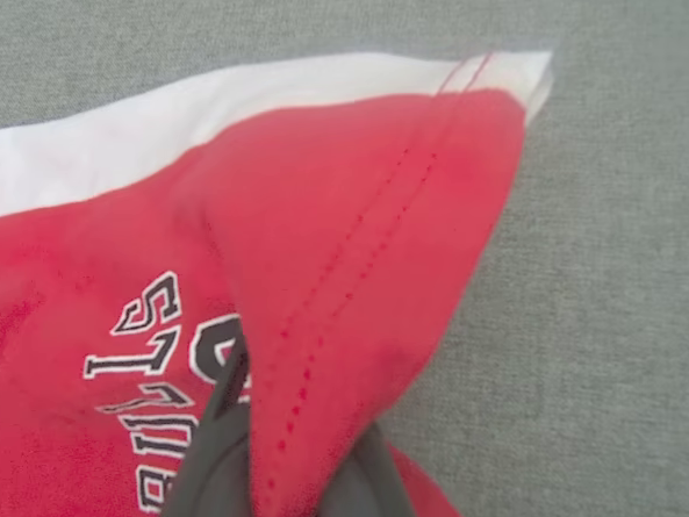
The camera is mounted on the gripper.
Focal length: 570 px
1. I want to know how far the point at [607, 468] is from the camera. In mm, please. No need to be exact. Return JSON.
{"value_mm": 145}
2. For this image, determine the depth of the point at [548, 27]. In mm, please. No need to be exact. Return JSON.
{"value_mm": 190}
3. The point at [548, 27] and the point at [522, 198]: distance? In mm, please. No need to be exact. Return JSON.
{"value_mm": 63}
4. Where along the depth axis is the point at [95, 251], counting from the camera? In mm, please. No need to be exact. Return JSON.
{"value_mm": 150}
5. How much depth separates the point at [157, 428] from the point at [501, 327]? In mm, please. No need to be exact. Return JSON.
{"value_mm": 27}
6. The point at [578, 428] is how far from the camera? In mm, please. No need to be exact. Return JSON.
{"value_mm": 148}
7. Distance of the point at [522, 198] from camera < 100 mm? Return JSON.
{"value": false}
